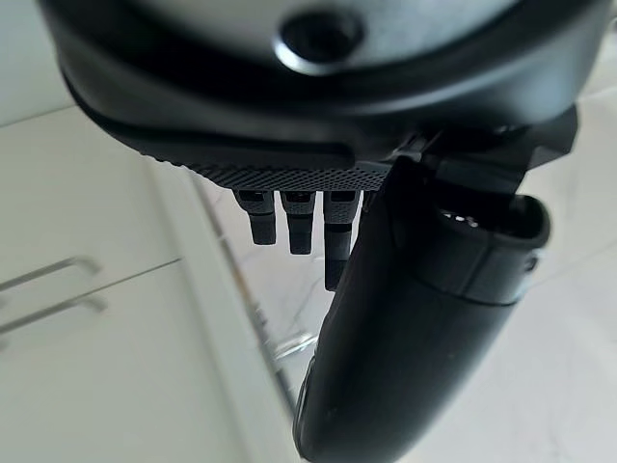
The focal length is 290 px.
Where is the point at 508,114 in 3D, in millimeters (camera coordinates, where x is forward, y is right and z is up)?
(50, 32, 22)

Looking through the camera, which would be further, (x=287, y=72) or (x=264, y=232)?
(x=264, y=232)

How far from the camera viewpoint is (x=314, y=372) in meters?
0.085

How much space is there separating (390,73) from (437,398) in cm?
7.1

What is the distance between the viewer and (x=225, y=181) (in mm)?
103

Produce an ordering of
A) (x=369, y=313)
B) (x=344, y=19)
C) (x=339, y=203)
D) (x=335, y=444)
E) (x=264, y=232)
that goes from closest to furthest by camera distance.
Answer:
(x=344, y=19), (x=369, y=313), (x=335, y=444), (x=339, y=203), (x=264, y=232)

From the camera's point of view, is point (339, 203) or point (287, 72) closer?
point (287, 72)

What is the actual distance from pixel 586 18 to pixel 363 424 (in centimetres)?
9.4

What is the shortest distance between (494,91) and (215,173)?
75 mm

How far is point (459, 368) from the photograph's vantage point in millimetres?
66

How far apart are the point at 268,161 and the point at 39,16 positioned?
64.9cm

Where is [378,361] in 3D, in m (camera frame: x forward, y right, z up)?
(0.067, 0.013, -0.027)

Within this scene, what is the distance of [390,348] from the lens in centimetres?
6.5

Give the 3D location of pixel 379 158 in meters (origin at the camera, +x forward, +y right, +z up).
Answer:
(0.061, 0.012, 0.018)

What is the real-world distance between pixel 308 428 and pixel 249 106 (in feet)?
0.299

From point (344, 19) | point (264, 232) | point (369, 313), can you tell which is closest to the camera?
point (344, 19)

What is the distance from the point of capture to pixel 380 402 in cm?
7.3

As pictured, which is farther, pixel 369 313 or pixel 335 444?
pixel 335 444

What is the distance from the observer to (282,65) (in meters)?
0.046

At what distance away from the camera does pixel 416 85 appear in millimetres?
46

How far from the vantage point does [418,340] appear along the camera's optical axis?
62mm

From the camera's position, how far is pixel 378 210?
0.062 m

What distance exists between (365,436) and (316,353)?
0.083ft
